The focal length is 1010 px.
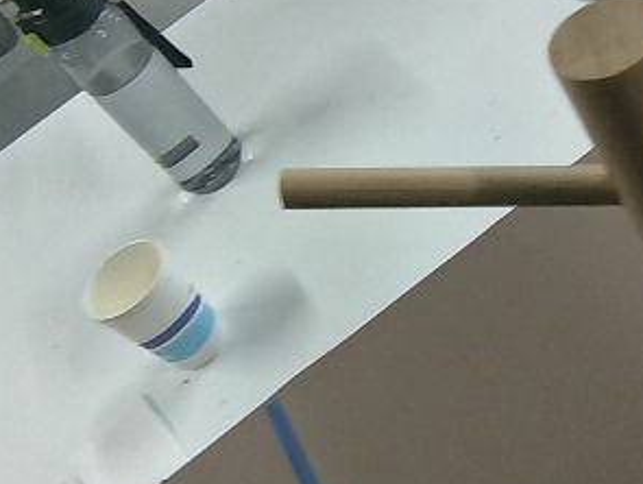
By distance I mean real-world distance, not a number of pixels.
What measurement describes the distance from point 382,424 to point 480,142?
0.325m

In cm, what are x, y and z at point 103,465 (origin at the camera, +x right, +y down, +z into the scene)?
(-16.0, 16.7, 79.8)

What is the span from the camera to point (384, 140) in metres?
0.864

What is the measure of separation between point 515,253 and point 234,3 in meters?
0.689

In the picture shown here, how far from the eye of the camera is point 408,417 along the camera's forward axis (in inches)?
20.97

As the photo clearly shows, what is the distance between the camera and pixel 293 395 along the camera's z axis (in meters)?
0.587

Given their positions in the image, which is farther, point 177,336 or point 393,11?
point 393,11

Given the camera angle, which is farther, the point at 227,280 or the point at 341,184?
the point at 227,280

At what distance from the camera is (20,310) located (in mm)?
987

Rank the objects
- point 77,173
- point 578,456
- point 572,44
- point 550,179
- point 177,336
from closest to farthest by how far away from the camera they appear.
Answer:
point 572,44 < point 550,179 < point 578,456 < point 177,336 < point 77,173

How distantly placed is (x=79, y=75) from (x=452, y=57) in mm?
313

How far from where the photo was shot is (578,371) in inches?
19.41

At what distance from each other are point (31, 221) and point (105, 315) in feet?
1.170

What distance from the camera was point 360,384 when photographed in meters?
0.565

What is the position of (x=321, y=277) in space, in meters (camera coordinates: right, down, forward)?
(0.001, 0.028, 0.799)

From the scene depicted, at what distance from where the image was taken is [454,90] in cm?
85.6

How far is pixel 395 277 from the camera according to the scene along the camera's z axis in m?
0.756

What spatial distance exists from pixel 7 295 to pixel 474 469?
25.24 inches

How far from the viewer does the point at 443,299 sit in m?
0.570

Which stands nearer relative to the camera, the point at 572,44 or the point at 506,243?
the point at 572,44

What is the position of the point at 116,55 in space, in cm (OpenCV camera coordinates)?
(-16.5, -15.3, 85.4)

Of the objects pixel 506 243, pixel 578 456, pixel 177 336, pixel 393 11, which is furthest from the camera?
pixel 393 11

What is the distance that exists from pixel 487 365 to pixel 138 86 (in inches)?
18.28
